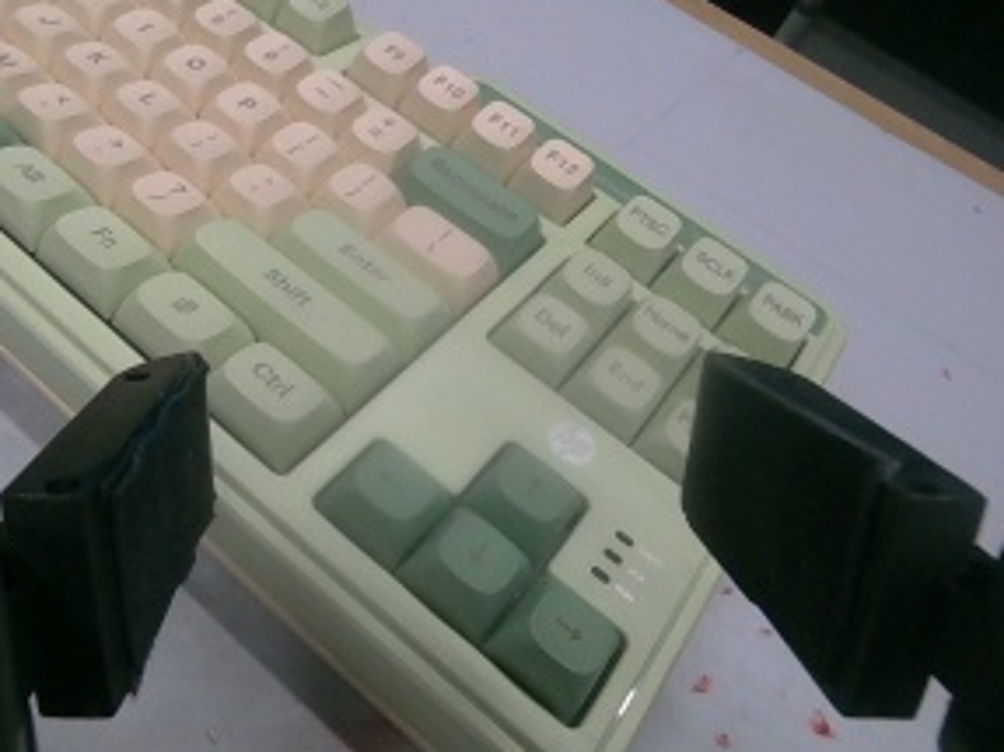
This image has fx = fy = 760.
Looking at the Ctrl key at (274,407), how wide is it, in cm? around 2.2 cm
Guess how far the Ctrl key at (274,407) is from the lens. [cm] around 13.8 cm
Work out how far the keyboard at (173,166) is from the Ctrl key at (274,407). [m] around 0.072 m
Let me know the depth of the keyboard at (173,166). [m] around 0.174 m
